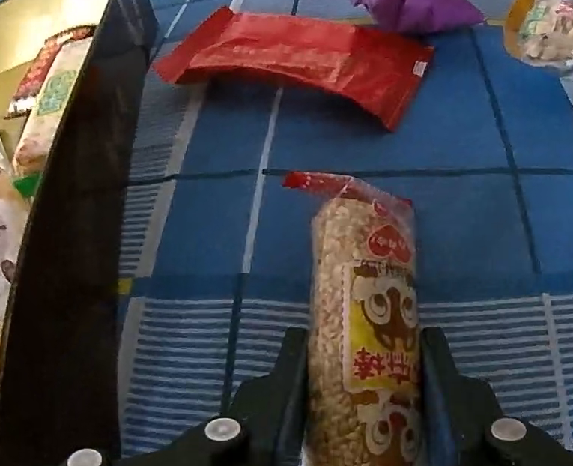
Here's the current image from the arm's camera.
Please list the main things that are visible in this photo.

Wrapped snacks, checked cloth, dark-sided box, gripper

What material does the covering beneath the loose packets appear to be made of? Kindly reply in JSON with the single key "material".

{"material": "fabric"}

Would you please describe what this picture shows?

A gripper is at a wrapped, grain-textured snack bar above a blue checked surface, with other colourful wrapped items nearby and a dark-sided box containing more packets on the left.

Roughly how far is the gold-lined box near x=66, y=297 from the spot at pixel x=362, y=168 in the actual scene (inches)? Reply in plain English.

The distance of the gold-lined box near x=66, y=297 from the spot at pixel x=362, y=168 is about 4.3 inches.

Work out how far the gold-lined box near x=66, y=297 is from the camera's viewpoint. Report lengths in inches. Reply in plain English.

The range from the camera to the gold-lined box near x=66, y=297 is 4.6 inches.

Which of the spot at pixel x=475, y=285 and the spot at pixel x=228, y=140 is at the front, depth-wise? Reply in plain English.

Between the spot at pixel x=475, y=285 and the spot at pixel x=228, y=140, the one closer to the camera is the spot at pixel x=475, y=285.

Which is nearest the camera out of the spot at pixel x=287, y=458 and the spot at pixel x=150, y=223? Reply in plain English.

Comparing the spot at pixel x=287, y=458 and the spot at pixel x=150, y=223, the smaller distance from the camera belongs to the spot at pixel x=287, y=458.

